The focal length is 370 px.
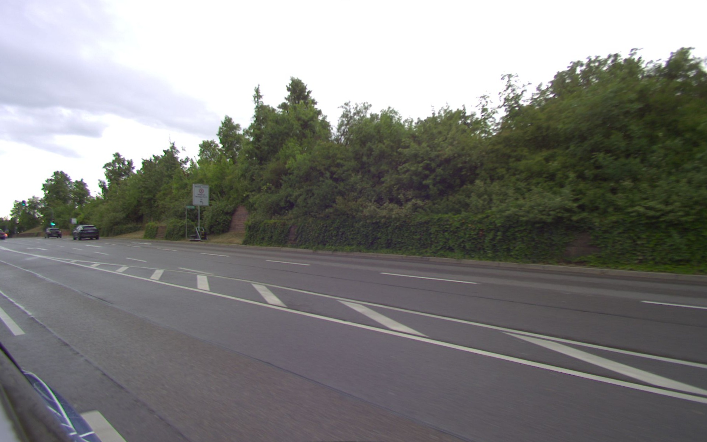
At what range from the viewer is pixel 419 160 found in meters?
15.3

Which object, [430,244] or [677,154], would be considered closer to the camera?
[677,154]

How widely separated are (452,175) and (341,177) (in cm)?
594

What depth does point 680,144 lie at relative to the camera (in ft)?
31.4

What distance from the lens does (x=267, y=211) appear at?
24554 mm

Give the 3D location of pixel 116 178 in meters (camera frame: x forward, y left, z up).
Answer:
(60.00, 37.75, 6.57)

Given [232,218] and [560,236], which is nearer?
[560,236]

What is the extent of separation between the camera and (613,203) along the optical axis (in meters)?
10.3

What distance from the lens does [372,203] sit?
16.3 meters

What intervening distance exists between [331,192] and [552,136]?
33.8ft

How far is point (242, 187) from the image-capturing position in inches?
1127

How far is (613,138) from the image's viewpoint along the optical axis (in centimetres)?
1091

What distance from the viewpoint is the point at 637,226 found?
9.64 metres

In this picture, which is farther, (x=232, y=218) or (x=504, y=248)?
(x=232, y=218)

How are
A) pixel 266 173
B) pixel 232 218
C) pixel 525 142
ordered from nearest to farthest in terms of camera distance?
pixel 525 142 → pixel 266 173 → pixel 232 218

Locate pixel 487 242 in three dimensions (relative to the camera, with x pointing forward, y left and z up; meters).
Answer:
(12.32, -4.67, -0.75)

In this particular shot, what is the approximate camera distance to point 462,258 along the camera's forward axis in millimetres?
12572

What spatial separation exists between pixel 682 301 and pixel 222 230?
90.4 feet

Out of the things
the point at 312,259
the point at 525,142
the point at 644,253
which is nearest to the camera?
the point at 644,253

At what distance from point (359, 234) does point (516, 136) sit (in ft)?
24.2

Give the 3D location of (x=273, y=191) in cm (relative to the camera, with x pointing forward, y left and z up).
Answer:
(2675, 544, 197)

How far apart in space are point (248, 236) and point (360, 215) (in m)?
9.40

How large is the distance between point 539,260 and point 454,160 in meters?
6.13
